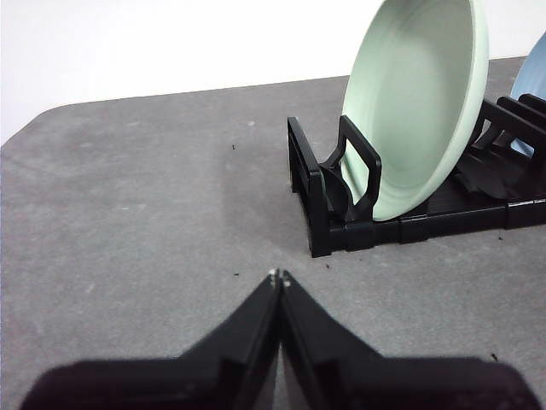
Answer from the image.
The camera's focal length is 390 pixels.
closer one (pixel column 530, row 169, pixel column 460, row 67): pixel column 460, row 67
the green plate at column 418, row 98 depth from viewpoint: 32.1 centimeters
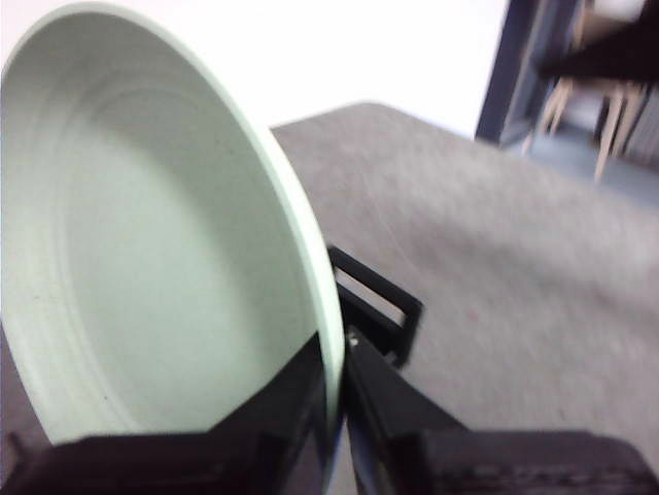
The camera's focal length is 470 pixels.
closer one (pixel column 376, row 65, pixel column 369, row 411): pixel column 369, row 411
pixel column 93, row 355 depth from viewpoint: 21.2 centimeters
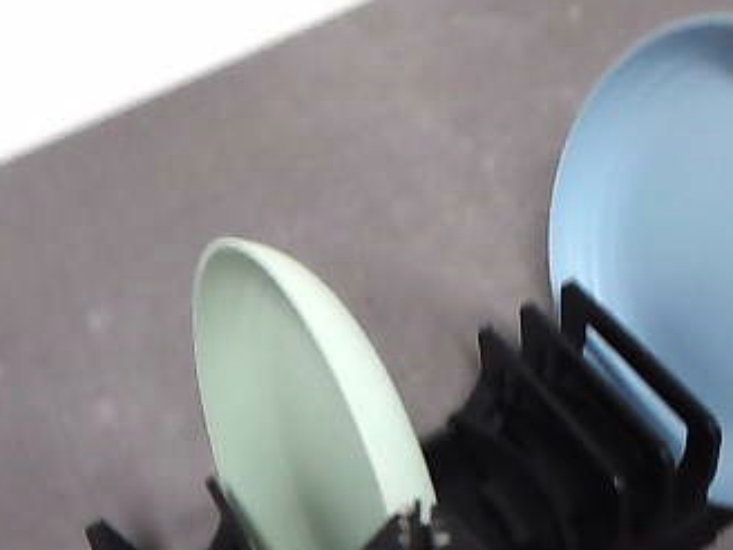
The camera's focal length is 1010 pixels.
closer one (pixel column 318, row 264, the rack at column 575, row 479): the rack at column 575, row 479
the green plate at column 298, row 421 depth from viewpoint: 43.1 centimeters
